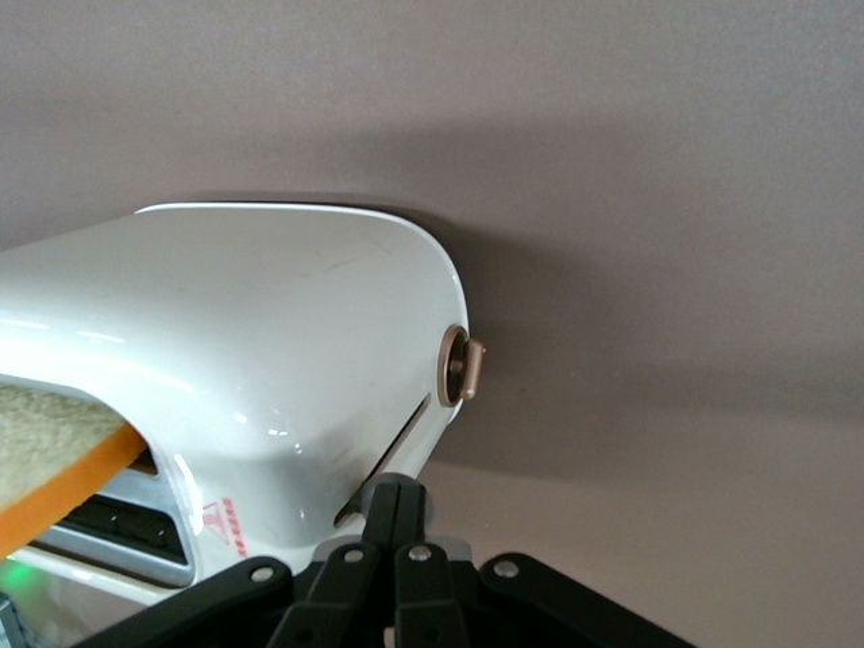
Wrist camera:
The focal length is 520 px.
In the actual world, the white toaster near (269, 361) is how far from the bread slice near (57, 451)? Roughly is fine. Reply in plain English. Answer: Around 8 cm, point to point.
